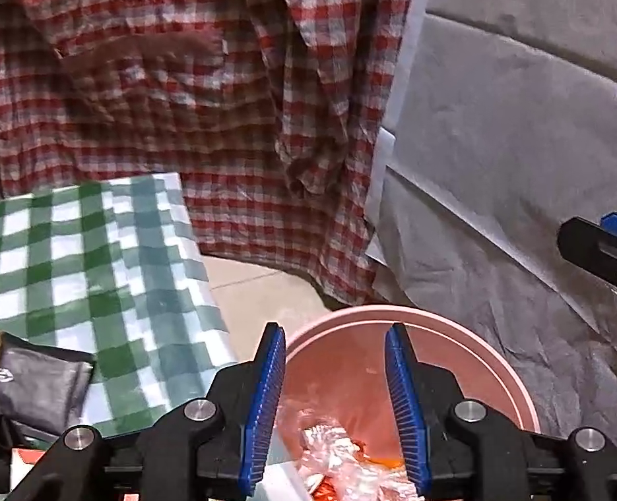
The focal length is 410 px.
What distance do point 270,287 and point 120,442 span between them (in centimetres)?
69.4

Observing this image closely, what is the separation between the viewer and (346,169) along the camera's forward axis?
1.887 feet

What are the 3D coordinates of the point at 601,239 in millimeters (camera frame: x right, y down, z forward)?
(112, -3, 127)

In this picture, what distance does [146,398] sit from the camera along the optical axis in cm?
25.2

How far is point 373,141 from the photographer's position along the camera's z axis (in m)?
0.512

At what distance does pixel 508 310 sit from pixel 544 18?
0.907 feet

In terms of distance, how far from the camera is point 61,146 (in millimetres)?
667

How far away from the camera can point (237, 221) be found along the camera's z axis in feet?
2.431

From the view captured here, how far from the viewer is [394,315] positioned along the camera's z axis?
38.6 cm

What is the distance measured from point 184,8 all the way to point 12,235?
39.7 cm

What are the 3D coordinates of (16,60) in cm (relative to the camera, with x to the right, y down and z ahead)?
(-53.4, -32.9, 52.9)

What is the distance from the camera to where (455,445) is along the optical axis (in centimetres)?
7.1

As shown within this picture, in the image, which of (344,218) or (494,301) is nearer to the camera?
(494,301)

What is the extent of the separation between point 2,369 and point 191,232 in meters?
0.227

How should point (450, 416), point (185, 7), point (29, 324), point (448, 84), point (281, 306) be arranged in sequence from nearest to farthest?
point (450, 416), point (29, 324), point (448, 84), point (185, 7), point (281, 306)

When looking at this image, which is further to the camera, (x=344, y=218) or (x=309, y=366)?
(x=344, y=218)

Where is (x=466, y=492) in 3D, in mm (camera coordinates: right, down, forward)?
(29, 46, 62)

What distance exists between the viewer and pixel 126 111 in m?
0.626

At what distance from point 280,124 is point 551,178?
0.368 meters

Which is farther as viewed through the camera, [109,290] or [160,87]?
[160,87]

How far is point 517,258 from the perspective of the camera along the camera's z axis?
0.346 metres

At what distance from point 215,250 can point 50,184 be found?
14.79 inches

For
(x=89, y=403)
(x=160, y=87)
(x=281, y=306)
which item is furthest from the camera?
(x=281, y=306)
